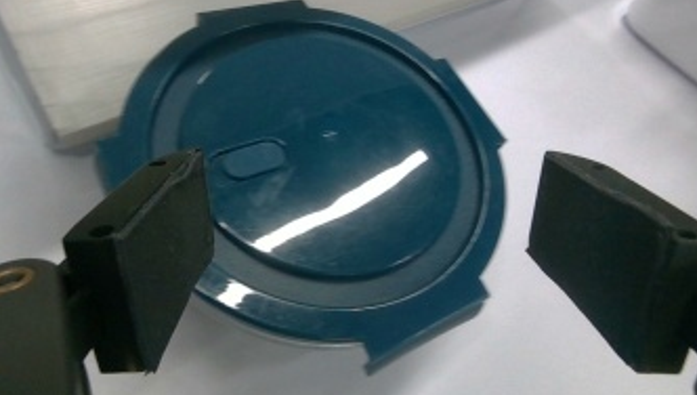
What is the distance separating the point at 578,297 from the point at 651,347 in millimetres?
17

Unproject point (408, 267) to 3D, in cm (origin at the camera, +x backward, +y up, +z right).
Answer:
(-15.9, -2.4, 2.1)

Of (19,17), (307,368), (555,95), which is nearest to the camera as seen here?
(307,368)

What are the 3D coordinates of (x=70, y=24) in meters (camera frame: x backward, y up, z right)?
(-0.234, 0.091, -0.146)

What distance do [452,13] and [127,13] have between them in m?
0.230

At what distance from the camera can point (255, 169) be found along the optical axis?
158 mm

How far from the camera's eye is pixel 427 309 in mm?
152

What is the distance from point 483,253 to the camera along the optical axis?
6.65 inches

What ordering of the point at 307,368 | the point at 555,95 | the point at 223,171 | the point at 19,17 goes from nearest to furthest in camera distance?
the point at 223,171, the point at 307,368, the point at 19,17, the point at 555,95

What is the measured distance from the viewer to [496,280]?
243 millimetres

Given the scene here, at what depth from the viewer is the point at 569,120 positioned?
0.325 meters

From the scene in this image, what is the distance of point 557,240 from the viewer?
0.323ft

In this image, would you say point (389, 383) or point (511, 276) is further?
point (511, 276)

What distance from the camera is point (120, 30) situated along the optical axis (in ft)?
0.788

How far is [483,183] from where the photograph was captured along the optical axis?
0.601ft

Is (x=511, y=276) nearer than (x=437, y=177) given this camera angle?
No

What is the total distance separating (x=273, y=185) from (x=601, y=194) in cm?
10.3

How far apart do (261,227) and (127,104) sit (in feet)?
0.222

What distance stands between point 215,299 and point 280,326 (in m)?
0.021

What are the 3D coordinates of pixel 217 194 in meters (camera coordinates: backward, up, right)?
(-0.152, 0.001, -0.044)

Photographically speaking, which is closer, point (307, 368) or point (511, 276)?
point (307, 368)

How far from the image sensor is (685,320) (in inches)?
2.98

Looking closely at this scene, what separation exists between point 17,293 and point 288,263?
8.8 centimetres
